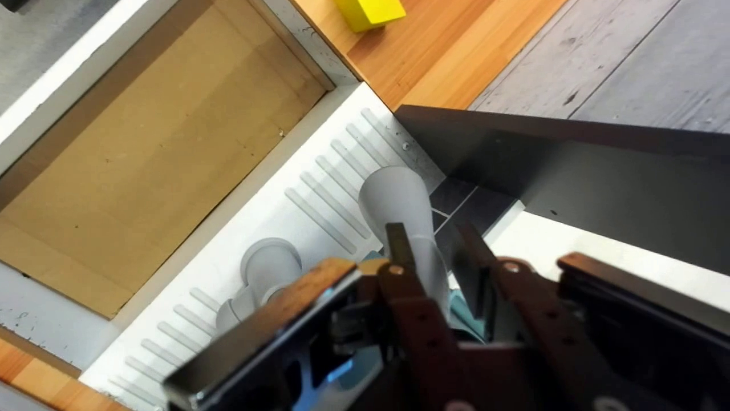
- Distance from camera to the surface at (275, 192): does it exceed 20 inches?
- nope
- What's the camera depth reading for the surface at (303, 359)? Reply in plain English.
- The surface at (303, 359) sits about 3.6 inches away.
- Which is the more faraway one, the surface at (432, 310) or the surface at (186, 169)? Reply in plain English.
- The surface at (186, 169), I'd say.
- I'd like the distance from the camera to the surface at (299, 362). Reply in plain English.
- 3.6 inches.
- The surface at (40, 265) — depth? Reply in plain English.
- Around 15.0 inches.
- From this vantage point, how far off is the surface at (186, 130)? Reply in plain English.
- It's 15.7 inches away.
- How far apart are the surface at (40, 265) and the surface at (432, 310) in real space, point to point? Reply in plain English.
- I'd say 16.5 inches.
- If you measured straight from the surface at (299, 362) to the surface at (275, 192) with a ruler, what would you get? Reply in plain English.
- About 10.3 inches apart.
